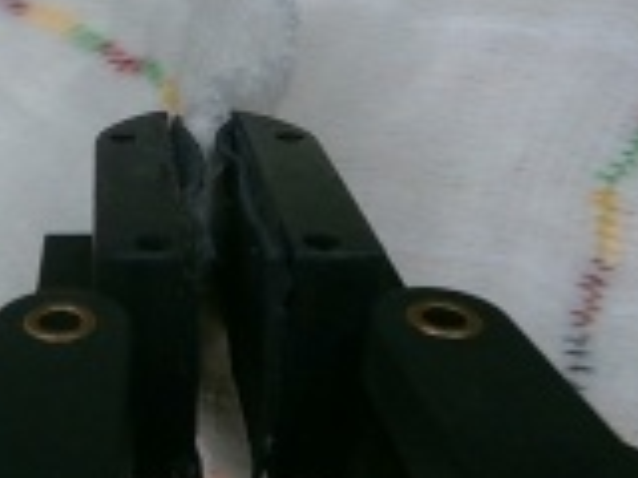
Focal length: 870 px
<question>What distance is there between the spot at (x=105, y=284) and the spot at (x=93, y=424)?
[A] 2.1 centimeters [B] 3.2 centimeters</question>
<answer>A</answer>
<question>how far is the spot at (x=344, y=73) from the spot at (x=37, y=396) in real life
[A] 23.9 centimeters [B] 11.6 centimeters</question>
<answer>B</answer>
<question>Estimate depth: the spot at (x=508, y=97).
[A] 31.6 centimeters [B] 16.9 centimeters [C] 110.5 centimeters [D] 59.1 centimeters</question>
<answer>B</answer>
